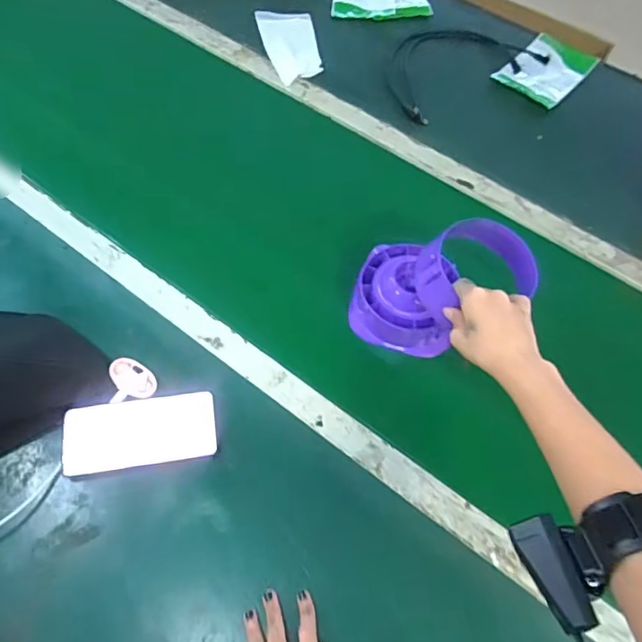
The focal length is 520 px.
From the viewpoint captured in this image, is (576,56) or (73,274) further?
(576,56)

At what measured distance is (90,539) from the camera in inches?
21.02

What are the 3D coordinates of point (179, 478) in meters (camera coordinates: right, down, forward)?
(-0.155, 0.172, 0.574)

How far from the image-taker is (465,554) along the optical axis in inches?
21.36

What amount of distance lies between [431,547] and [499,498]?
248 mm

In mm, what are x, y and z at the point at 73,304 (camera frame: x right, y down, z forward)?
(-315, -21, 669)

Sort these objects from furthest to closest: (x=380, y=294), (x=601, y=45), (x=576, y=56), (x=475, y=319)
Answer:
(x=601, y=45) > (x=576, y=56) > (x=380, y=294) > (x=475, y=319)

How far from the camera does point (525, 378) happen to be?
1.394ft

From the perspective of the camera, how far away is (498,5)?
1425 millimetres

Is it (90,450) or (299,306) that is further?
(299,306)

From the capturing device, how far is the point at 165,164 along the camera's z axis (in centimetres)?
83.2

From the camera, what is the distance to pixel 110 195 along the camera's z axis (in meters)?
0.811

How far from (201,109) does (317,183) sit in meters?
0.219

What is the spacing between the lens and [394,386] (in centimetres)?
82.8

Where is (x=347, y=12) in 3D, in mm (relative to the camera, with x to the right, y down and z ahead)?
(52, -604, 1025)

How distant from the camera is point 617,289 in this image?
2.512 feet

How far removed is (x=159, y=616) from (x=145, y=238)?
1.805 feet

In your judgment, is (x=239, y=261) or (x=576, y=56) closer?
(x=239, y=261)

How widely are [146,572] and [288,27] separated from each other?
0.925 metres

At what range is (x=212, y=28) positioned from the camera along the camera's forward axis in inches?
38.72

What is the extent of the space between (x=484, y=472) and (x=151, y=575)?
0.478 meters

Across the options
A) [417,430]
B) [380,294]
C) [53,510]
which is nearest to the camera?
[53,510]

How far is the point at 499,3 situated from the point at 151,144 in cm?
112.8
